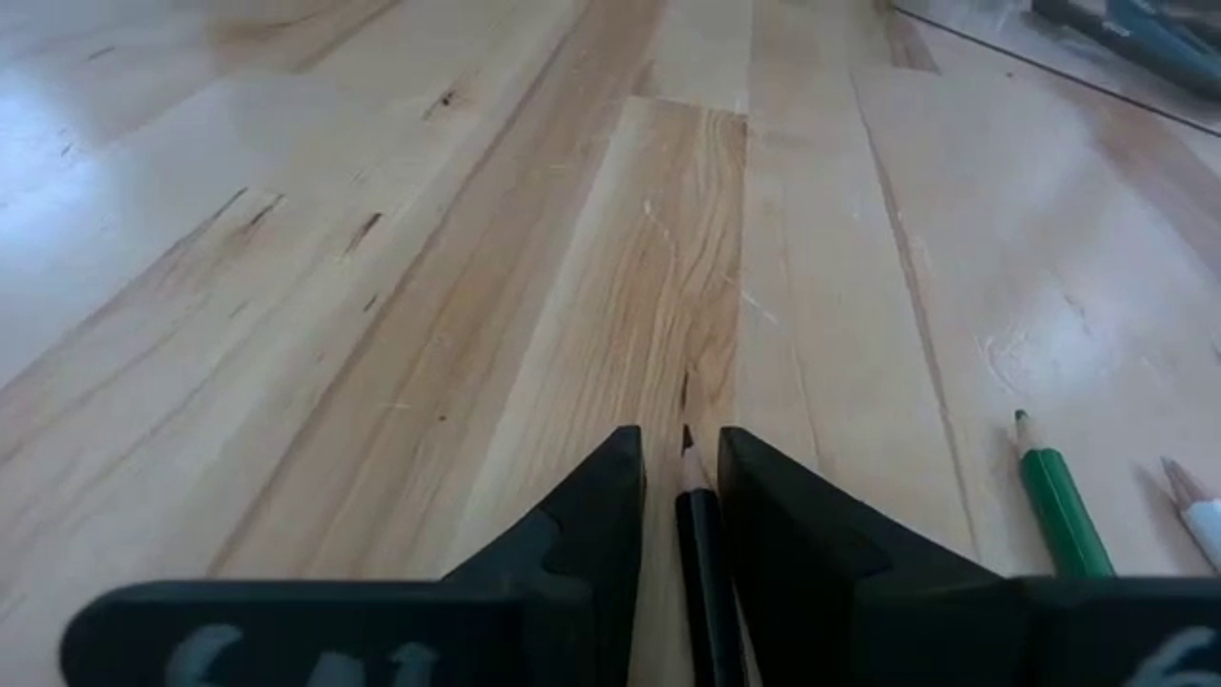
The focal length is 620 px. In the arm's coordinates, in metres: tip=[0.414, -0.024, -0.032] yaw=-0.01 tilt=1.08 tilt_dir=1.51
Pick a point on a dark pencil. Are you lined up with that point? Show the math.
Dark pencil: at (697, 544)
Where the gripper would land if it went straight down: (669, 470)
Error right in the image ≈ 0.004 m
Error up in the image ≈ -0.016 m
Image right, in the arm's axes = (cos(yaw), sin(yaw)) = (cos(-0.01), sin(-0.01)) = (1.000, -0.010)
Image up, in the arm's axes = (-sin(yaw), cos(yaw)) = (0.010, 1.000)
Move = error right · image right + error up · image up = 0.004 · (1.000, -0.010) + (-0.016) · (0.010, 1.000) = (0.004, -0.016) m
Target = tip + move = (0.414, -0.024) + (0.004, -0.016) = (0.418, -0.040) m
Length of the move = √(0.004² + (-0.016)²) = 0.016 m
Lined up (within 0.02 m)? 0.016 < 0.02, so yes
